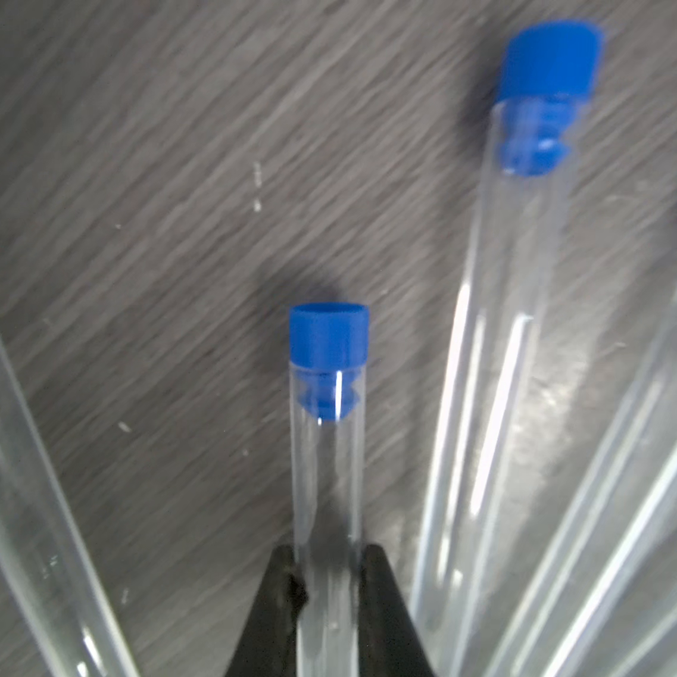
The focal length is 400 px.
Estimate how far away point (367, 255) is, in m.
0.085
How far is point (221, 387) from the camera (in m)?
0.090
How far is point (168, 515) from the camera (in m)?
0.096
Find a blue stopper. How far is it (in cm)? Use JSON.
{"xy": [545, 85], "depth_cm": 6.8}
